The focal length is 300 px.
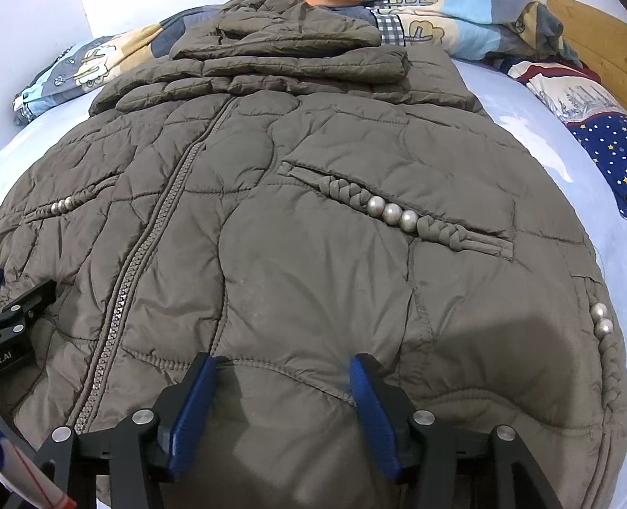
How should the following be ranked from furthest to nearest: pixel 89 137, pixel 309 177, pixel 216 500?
pixel 89 137 > pixel 309 177 > pixel 216 500

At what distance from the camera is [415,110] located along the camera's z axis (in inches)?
9.08

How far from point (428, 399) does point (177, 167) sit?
0.627 feet

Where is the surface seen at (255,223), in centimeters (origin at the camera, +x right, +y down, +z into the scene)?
(-2.8, -1.5, 13.9)

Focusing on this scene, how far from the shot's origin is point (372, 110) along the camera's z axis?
21.7cm

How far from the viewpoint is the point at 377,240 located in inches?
5.26

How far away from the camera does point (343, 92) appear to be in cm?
24.8

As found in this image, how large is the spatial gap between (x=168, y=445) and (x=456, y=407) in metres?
0.097

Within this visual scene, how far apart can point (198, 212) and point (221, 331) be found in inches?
2.72

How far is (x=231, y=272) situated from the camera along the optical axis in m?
0.122

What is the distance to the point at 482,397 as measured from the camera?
90 millimetres

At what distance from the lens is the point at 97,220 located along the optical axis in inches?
6.02

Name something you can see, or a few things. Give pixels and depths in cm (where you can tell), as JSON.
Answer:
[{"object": "zipper", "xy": [153, 241], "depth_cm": 13.8}, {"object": "starred cloth", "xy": [622, 164]}]

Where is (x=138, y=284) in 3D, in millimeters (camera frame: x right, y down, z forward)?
(-83, 13, 122)

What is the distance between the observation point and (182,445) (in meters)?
0.060

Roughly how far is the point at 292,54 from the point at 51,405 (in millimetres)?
334

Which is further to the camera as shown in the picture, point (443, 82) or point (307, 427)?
point (443, 82)

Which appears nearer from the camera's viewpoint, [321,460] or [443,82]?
[321,460]
